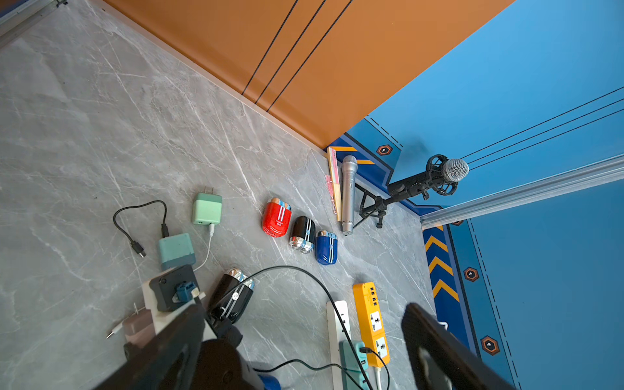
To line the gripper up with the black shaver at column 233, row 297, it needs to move 10.8 cm left.
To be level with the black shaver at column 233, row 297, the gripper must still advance 16.7 cm.
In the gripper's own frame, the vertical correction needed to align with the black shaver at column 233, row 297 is 19.7 cm down.
